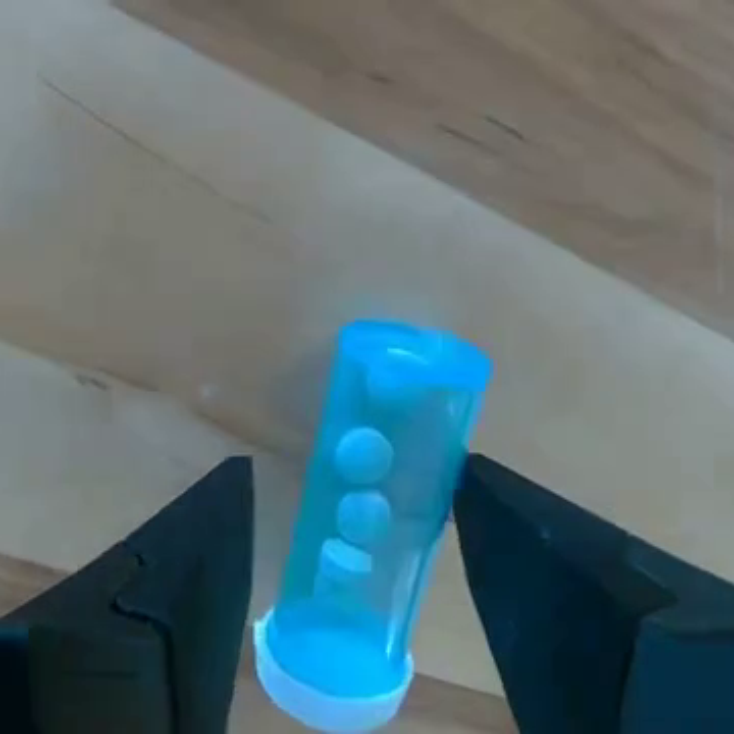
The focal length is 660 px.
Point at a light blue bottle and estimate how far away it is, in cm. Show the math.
Position in the image: (408, 376)
Opposite edges: (300, 510), (434, 545)
Size in pixels = sqrt((434 - 300)^2 + (545 - 510)^2) = 138 px
Physical size ≈ 2.2 cm
Depth = focal length * physical size / size in pixels = 660 * 2.2 / 138 = 10.5 cm
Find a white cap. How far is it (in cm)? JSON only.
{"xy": [315, 704], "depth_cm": 10.5}
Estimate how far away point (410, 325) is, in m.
0.110
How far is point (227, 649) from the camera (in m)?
0.083
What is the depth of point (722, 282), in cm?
11.4
